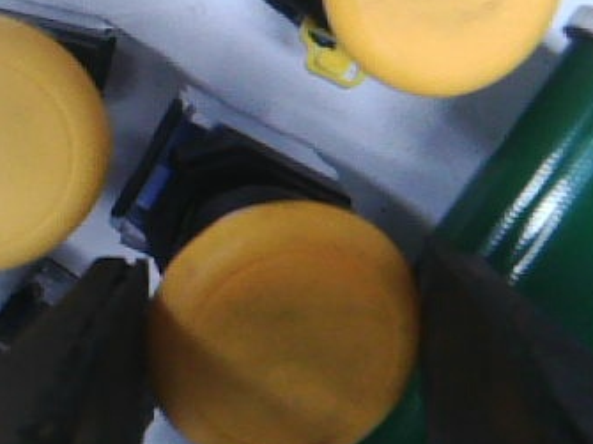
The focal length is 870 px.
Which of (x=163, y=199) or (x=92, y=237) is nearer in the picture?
(x=163, y=199)

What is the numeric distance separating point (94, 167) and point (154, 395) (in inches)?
1.32

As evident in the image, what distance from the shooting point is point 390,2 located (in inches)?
5.02

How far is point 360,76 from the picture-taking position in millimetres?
169

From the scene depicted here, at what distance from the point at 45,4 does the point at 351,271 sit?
10.5 centimetres

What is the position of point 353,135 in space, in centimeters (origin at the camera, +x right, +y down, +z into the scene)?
(1.4, -2.1, 21.2)

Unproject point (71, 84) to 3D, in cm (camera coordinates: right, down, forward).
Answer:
(-3.2, -2.0, 12.1)

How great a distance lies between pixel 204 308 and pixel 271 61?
3.80 inches

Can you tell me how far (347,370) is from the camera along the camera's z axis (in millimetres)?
125

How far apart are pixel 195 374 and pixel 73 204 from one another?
31 millimetres

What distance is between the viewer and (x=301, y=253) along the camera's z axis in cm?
11.9

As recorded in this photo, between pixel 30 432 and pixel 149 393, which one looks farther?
pixel 149 393

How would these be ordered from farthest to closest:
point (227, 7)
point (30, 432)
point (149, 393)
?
point (227, 7) > point (149, 393) > point (30, 432)

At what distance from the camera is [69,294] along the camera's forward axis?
0.11 meters

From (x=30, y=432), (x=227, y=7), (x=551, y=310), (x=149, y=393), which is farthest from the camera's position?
(x=227, y=7)

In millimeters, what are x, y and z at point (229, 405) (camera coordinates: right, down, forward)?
(-9, 25, 123)

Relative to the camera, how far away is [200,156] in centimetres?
16.2

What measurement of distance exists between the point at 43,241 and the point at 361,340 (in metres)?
0.05

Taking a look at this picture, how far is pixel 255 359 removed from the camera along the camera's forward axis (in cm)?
12.2

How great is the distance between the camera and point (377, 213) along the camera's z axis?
220 millimetres

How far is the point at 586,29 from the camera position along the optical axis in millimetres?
149

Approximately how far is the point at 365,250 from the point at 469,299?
0.058ft

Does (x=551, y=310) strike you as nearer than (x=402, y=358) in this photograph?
No
